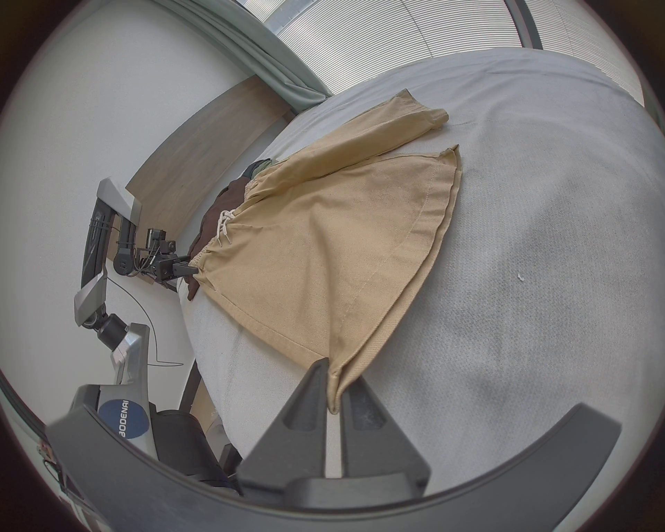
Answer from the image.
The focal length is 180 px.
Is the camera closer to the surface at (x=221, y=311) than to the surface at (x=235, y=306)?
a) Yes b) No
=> b)
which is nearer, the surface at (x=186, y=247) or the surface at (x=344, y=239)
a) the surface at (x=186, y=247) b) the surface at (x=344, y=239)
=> b)
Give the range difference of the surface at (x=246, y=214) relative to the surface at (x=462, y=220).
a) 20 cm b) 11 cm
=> a)
